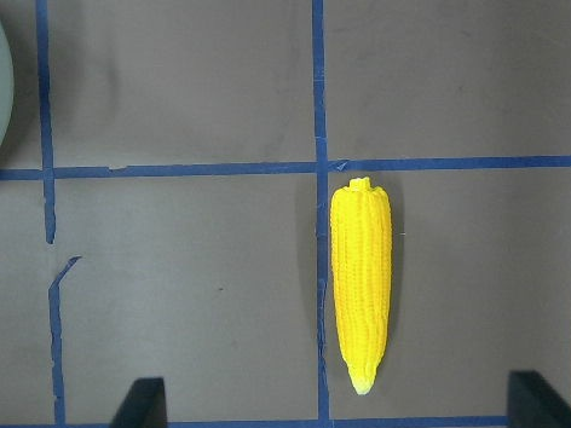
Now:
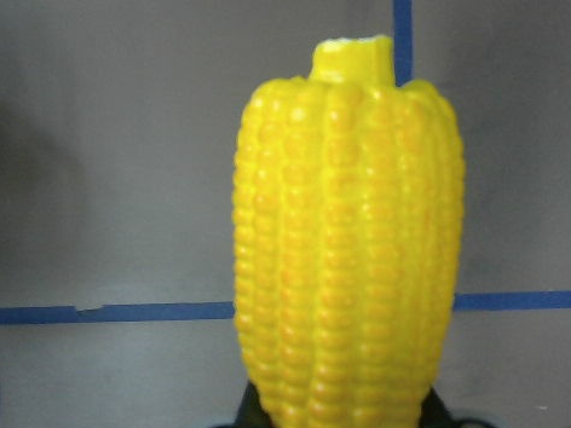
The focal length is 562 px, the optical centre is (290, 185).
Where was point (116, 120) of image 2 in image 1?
[139, 47]
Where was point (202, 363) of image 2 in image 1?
[189, 204]
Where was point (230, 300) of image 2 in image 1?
[208, 163]
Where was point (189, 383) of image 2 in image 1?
[180, 218]
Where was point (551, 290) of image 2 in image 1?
[407, 159]
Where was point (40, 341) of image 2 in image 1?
[85, 189]
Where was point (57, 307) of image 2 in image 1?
[97, 167]
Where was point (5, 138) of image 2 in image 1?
[68, 58]
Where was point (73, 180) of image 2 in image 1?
[110, 85]
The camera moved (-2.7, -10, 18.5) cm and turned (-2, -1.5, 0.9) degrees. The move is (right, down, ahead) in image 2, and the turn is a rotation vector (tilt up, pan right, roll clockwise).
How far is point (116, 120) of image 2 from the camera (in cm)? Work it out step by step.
In image 1: (139, 47)
Lens distortion: small
Corrected for the turn = (139, 47) rotated by (2, 1.5, -0.9) degrees = (151, 29)
Shift in y = 29 - 120 = -91 px
Pixels from centre = 29 - 185 = -156 px
Depth = (focal length · move down - pixels from centre · move ahead) / shift = (562 · (-10) - (-156) · 18.5) / (-91) = (-5620 - (-2886)) / (-91) = -2734 / (-91) = 30.0 cm
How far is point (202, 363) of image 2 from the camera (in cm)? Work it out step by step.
In image 1: (189, 204)
Lens distortion: small
Corrected for the turn = (189, 204) rotated by (2, 1.5, -0.9) degrees = (204, 186)
Shift in y = 186 - 363 = -177 px
Pixels from centre = 186 - 185 = 1 px
Depth = (focal length · move down - pixels from centre · move ahead) / shift = (562 · (-10) - 1 · 18.5) / (-177) = (-5620 - 18.5) / (-177) = -5638.5 / (-177) = 31.9 cm
